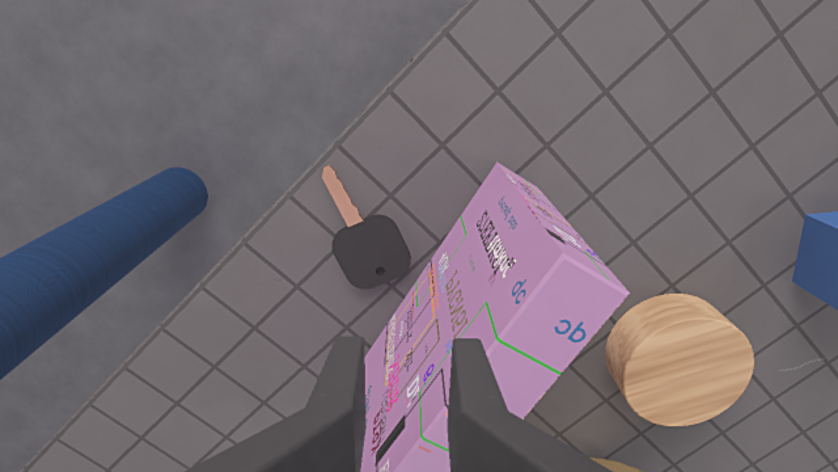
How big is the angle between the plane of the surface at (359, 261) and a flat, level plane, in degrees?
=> 0°
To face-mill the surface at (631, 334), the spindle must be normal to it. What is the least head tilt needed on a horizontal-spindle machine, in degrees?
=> 0°
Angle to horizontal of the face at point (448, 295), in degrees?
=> 90°
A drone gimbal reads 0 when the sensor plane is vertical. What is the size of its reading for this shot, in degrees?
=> 69°
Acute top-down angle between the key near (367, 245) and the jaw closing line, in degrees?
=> 65°
